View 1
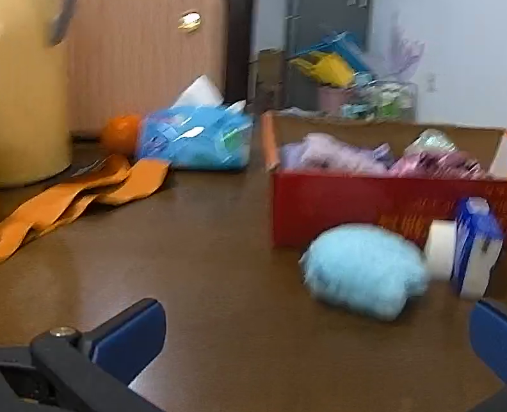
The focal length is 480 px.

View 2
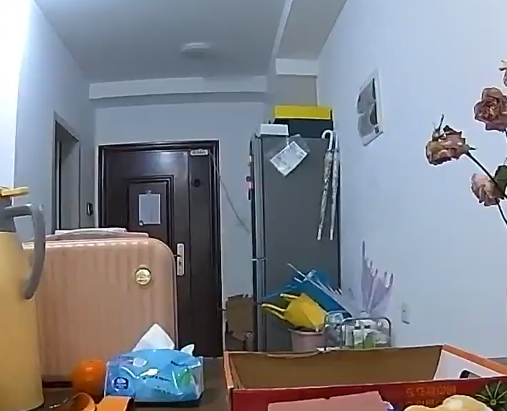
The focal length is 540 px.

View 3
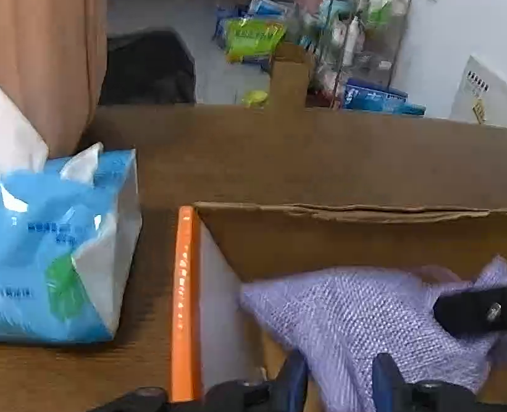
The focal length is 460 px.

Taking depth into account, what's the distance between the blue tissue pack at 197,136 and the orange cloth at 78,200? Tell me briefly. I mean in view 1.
It comes to 7in.
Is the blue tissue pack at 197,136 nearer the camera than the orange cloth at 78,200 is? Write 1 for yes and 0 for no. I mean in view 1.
0
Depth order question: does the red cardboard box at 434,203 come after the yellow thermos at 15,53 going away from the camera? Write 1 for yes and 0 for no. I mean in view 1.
0
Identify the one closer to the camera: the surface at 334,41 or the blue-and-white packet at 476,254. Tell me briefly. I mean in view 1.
The blue-and-white packet at 476,254 is closer to the camera.
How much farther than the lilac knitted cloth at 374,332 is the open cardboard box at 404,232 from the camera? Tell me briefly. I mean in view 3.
Something like 2in.
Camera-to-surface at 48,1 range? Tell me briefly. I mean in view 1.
18in, roughly.
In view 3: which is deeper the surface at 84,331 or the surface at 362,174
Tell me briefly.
The surface at 362,174 is more distant.
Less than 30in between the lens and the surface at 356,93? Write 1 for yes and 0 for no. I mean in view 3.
0
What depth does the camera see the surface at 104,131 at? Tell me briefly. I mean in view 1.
The depth is 24in.
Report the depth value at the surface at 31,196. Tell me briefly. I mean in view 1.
Maybe 19in.
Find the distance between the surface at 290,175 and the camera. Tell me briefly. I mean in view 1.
I'd estimate 15in.
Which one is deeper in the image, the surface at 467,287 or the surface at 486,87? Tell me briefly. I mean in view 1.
The more distant is the surface at 486,87.
